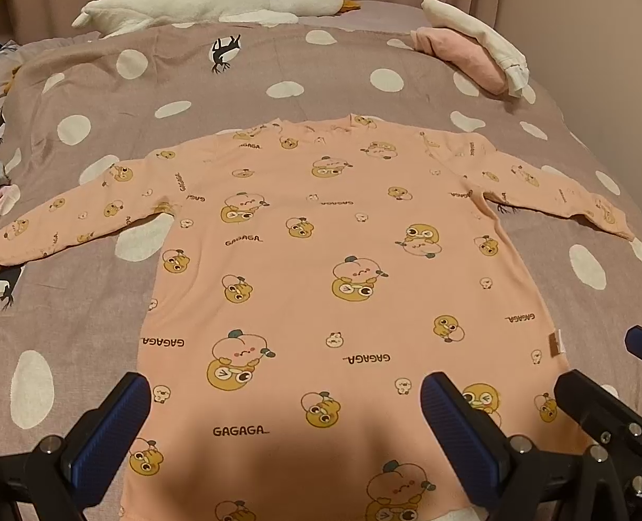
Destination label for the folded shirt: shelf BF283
> Find the distance between the small peach long-sleeved shirt located at (331, 267) and the camera.
27.2 centimeters.
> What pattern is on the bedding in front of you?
The bedding has a pattern of pale round spots.
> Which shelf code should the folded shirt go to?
The folded shirt should go to shelf BF283.
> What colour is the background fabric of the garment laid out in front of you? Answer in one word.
Peach
> Depth to the point at (231, 492), please.
The camera is 15.2 centimeters from the point at (231, 492).
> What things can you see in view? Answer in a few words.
A long-sleeved shirt, a bed, folded cloth and black gripper fingers.
